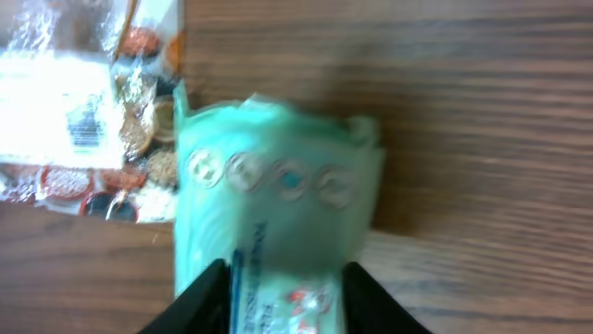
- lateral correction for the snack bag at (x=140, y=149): left
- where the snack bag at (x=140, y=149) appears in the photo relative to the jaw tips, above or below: above
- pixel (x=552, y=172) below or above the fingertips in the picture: above
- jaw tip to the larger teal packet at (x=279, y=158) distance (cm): 4
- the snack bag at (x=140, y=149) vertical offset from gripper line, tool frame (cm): 3 up
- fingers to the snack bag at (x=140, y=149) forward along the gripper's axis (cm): 4
